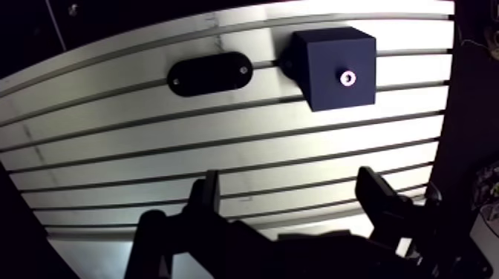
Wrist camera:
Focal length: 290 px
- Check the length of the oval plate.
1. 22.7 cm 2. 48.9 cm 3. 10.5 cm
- 3
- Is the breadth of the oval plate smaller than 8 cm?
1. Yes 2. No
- 1
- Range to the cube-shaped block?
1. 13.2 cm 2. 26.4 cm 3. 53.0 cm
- 2
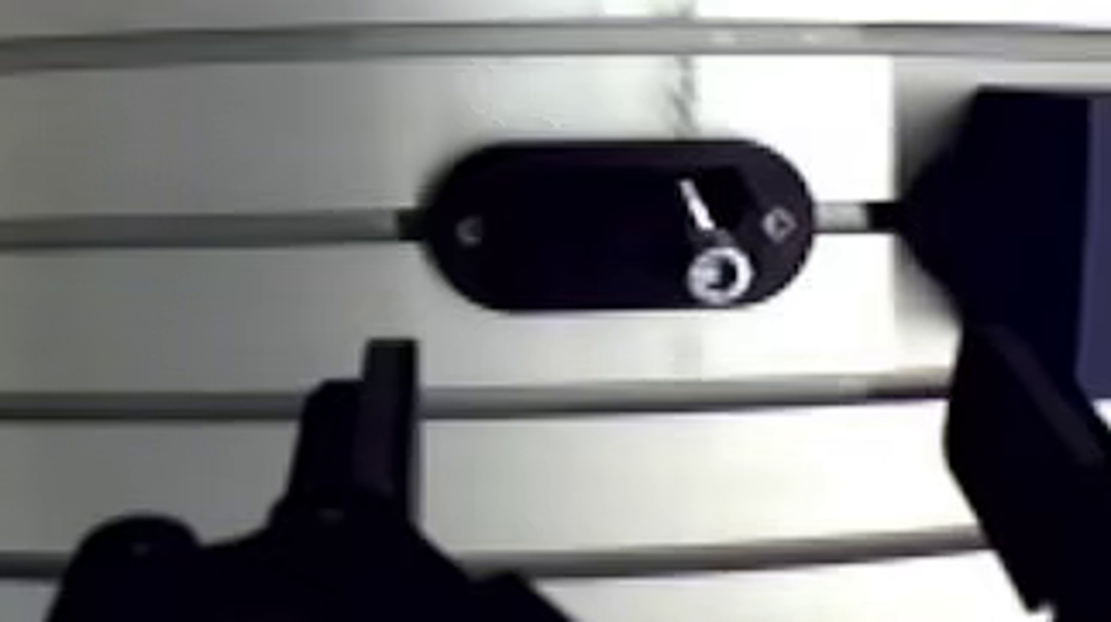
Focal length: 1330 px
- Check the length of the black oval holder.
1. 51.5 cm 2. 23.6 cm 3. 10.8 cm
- 3
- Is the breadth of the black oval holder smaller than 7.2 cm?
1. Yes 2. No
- 1
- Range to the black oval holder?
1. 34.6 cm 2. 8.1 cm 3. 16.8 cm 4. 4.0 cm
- 1
